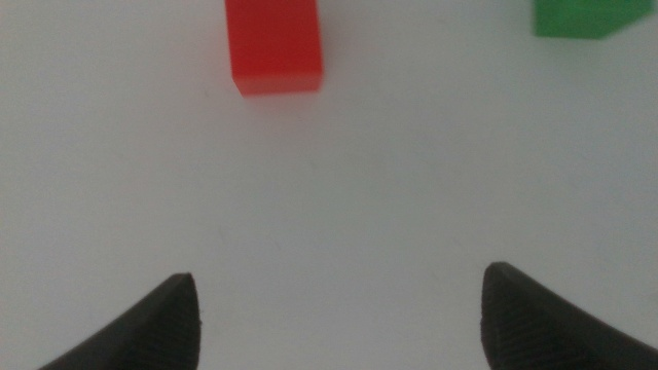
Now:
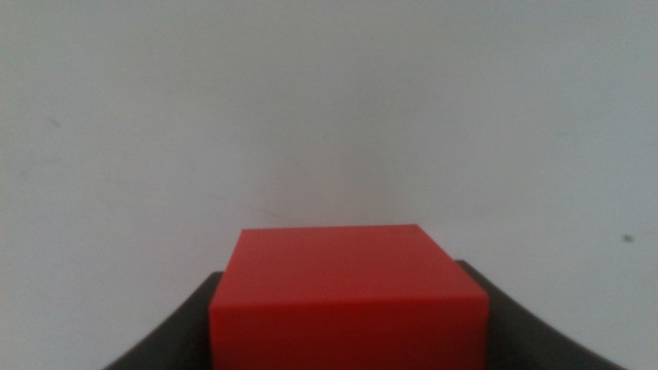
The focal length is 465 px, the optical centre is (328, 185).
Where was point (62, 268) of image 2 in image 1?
[590, 222]
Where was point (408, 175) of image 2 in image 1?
out of view
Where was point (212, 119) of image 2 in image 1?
[651, 144]
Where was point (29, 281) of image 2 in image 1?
[576, 228]
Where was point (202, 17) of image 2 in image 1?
[641, 95]
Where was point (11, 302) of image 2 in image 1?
[569, 239]
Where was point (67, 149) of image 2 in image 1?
[588, 162]
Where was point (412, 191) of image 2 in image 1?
out of view
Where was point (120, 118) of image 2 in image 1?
[610, 146]
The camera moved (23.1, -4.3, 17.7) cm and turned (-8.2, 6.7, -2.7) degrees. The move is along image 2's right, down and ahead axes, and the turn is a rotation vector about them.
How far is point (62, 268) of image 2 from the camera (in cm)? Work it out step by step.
Same point in image 1: (590, 222)
Lens distortion: small
With the camera's turn undone = (590, 222) rotated by (8.2, -6.7, 2.7) degrees = (522, 165)
Disparity in x = 522 - 62 = 460 px
Pixels from centre = 522 - 328 = 194 px
Depth = (focal length * move right - pixels from centre * move ahead) / disparity = (465 * 23.1 - 194 * 17.7) / 460 = (10741.5 - 3433.8) / 460 = 7307.7 / 460 = 15.9 cm
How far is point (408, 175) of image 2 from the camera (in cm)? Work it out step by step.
Same point in image 1: out of view, so can't triangulate
Estimated depth ~ 17.7 cm
